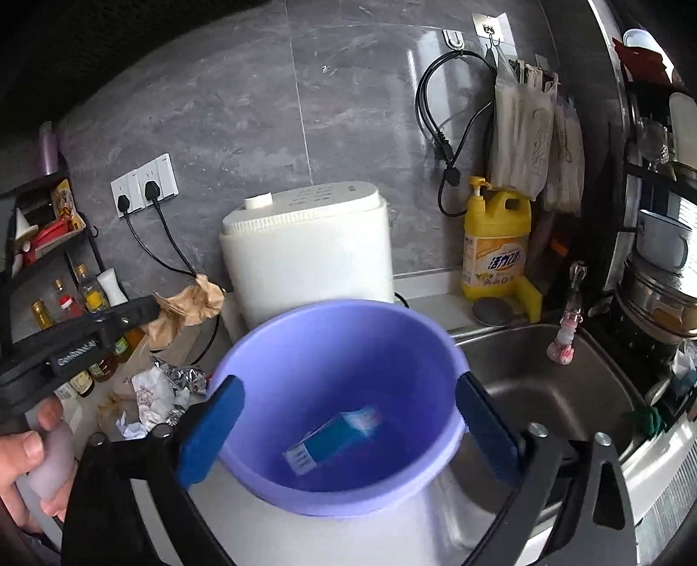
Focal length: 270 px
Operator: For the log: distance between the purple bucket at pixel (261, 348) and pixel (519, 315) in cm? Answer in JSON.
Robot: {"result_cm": 45.3}
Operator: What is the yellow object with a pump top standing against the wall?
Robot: It is a large pump bottle with a printed label.
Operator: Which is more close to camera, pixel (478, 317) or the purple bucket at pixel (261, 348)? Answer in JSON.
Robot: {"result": "purple bucket at pixel (261, 348)"}
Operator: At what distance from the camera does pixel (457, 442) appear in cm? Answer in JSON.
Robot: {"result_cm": 12.8}
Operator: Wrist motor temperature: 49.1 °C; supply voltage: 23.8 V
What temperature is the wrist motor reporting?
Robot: The wrist motor is reporting 49.1 °C.
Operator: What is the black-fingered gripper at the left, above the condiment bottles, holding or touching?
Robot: A crumpled brown piece of paper or similar material
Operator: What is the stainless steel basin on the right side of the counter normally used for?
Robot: Washing dishes and food
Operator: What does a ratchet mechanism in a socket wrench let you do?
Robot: It lets you keep turning a fastener in one direction without removing and repositioning the wrench.
